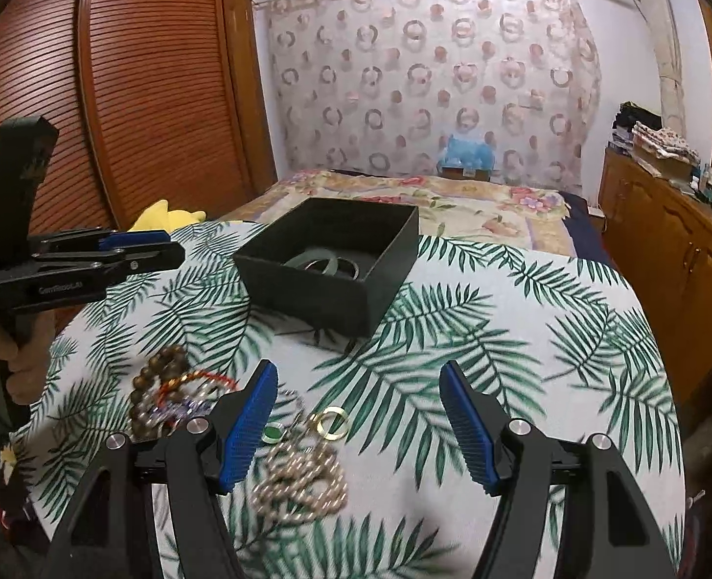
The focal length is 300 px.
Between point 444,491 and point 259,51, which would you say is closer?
point 444,491

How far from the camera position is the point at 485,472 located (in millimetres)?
62

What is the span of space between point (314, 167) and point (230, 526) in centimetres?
240.9

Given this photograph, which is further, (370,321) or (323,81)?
(323,81)

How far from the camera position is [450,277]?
0.916ft

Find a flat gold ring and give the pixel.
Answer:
[330,421]

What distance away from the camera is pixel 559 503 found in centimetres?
10.7

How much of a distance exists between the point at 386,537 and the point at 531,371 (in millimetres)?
147

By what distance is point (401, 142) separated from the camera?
1.91m

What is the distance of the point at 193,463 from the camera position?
58 millimetres

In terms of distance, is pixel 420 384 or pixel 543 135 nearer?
pixel 420 384

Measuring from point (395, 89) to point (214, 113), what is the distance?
121.8 cm

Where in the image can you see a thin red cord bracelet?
[198,379]

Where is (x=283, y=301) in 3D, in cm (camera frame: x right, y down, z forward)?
(-6.1, 1.0, 24.9)

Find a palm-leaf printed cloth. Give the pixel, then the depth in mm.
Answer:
[482,313], 237 mm

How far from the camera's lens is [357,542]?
0.12m

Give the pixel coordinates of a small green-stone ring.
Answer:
(273, 433)

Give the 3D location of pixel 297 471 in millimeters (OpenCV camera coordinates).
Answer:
(-33, 103, 147)

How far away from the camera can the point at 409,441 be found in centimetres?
16.1

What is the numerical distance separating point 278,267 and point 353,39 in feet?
6.97

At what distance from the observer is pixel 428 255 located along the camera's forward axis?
0.31 meters

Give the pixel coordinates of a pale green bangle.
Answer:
(310, 257)
